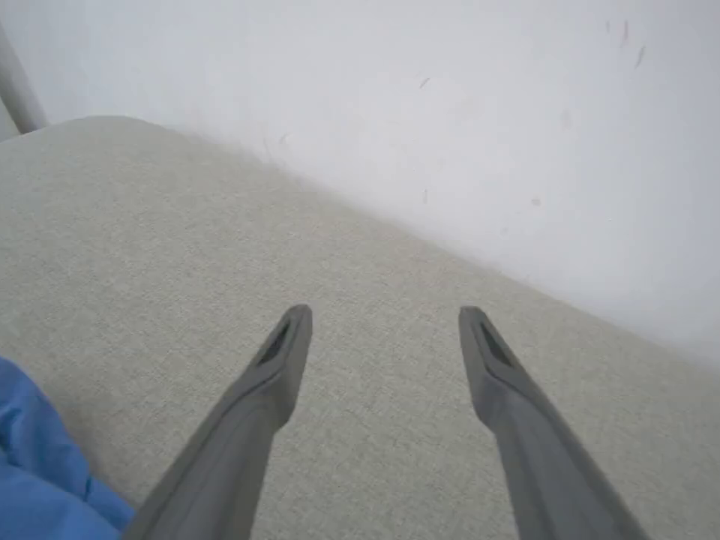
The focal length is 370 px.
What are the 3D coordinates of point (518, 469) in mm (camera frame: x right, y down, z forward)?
(29, 37, 66)

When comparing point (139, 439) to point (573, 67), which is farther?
point (573, 67)

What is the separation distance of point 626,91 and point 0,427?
46.8 cm

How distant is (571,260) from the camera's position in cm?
41.1

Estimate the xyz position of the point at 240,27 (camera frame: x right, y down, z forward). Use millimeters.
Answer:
(-152, -308, 472)

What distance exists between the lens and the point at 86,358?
247mm

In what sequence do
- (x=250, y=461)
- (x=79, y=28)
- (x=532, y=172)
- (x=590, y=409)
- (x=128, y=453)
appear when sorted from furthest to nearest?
(x=79, y=28) > (x=532, y=172) > (x=590, y=409) > (x=128, y=453) > (x=250, y=461)

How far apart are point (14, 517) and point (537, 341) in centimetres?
33.0

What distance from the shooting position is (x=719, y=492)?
220mm

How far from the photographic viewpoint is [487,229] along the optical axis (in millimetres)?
450

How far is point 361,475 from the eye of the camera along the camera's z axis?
211 millimetres

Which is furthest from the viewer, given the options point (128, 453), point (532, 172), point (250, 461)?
point (532, 172)

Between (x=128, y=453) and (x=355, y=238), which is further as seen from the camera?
(x=355, y=238)

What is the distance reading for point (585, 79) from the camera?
0.301m

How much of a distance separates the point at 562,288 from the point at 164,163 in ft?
1.632

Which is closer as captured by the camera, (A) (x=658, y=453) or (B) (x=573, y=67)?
(A) (x=658, y=453)

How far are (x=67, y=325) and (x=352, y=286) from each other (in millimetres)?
205

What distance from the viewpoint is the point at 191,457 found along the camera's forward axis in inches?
2.50

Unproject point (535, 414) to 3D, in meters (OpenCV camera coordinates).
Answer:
(0.034, 0.028, 0.069)

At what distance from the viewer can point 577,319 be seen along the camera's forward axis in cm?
32.9

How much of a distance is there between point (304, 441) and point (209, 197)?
0.922 ft

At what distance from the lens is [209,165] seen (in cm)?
45.2

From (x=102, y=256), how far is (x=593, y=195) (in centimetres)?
45.2
